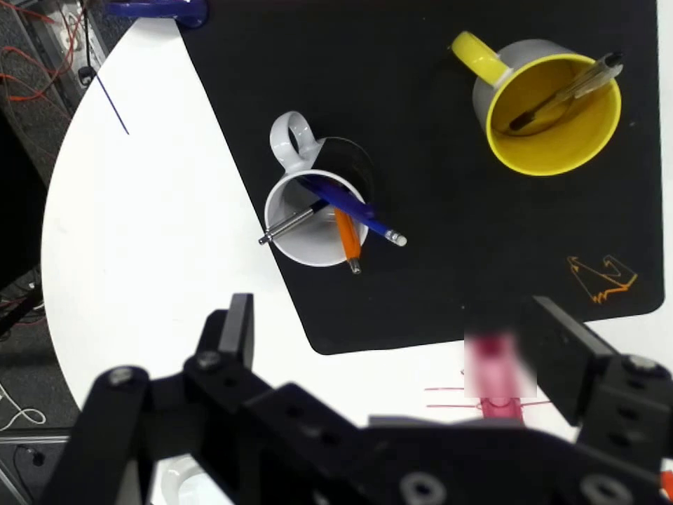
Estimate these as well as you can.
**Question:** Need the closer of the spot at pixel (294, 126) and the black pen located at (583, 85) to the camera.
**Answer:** the black pen located at (583, 85)

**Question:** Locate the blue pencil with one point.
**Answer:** (362, 212)

